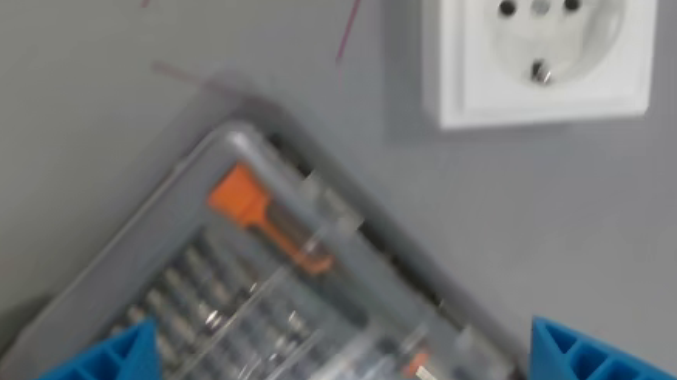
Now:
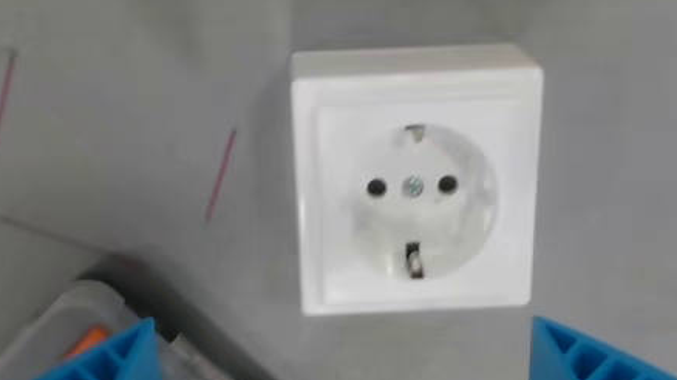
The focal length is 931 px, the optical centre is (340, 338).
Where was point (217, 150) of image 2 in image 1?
out of view
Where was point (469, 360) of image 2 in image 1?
[573, 199]
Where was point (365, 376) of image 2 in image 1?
[477, 216]
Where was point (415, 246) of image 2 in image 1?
[540, 63]
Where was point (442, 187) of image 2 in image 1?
[567, 5]
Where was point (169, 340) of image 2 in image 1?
[304, 175]
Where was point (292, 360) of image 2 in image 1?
[410, 201]
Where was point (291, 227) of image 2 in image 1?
[414, 69]
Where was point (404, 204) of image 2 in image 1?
[531, 23]
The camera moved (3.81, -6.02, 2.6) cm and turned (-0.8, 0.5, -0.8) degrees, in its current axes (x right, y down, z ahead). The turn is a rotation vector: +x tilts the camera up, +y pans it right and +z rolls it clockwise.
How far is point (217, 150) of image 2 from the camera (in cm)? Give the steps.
In image 1: out of view, so can't triangulate
Estimated depth ~ 27.7 cm
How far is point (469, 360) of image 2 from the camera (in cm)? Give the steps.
In image 1: (573, 199)
Lens distortion: small
With the camera's turn undone = (573, 199) rotated by (0.8, -0.5, 0.8) degrees = (567, 189)
Parallax in y = 189 - 360 = -171 px
Pixels from centre = 189 - 338 = -149 px
Depth = (focal length * move down - pixels from centre * move ahead) / parallax = (931 * (-6.02) - (-149) * 2.6) / (-171) = (-5604.62 - (-387.4)) / (-171) = -5217.22 / (-171) = 30.5 cm
